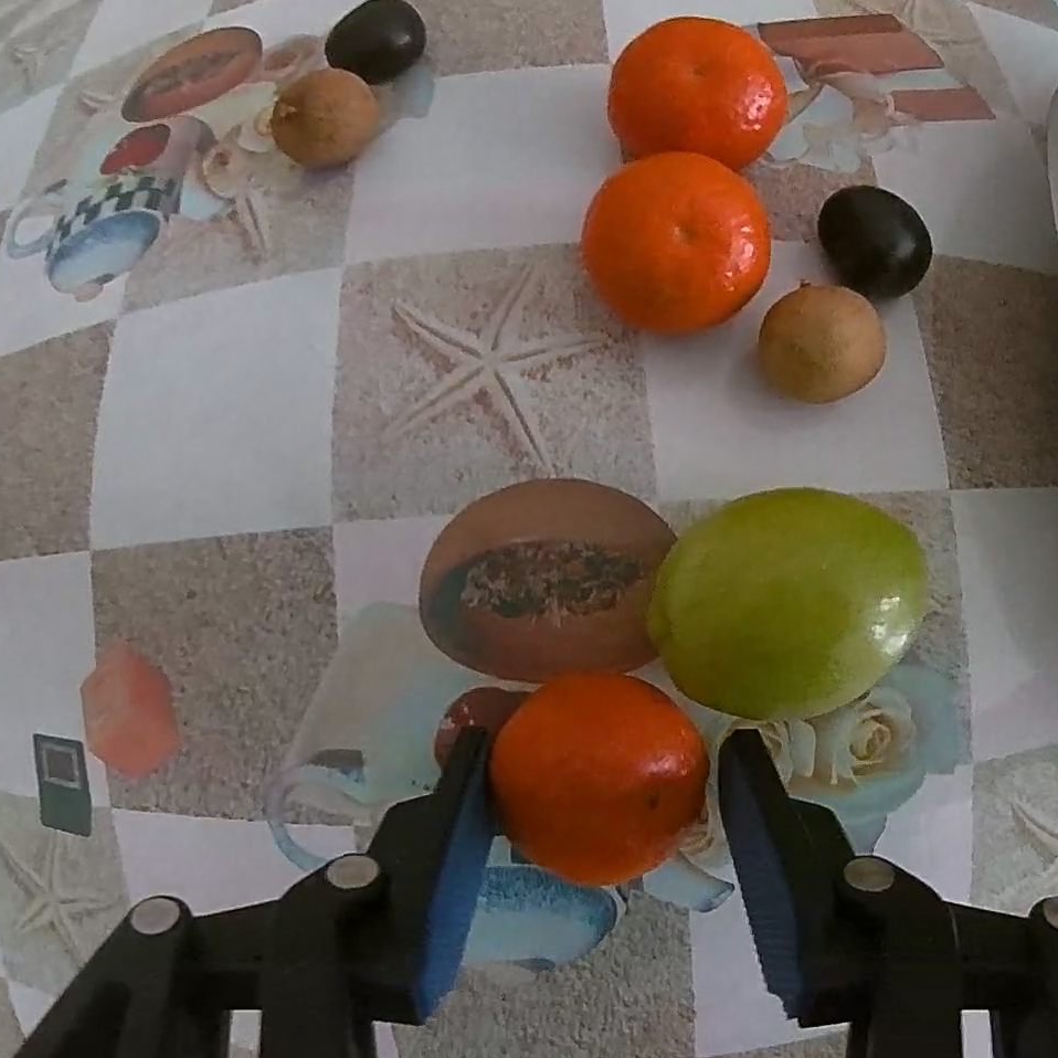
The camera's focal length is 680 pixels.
Prompt: To line the orange at (600, 762) up vertically with the brown round fruit at (821, 344) in the picture, must the orange at (600, 762) slide to the right?
Response: Yes

Prompt: In this photo, which edge of the small brown fruit at (324, 119) faces toward the brown round fruit at (821, 344): left or right?
Response: Right

Prompt: From the camera, which is not to the right of the other, the orange at (600, 762) or the small brown fruit at (324, 119)?
Response: The small brown fruit

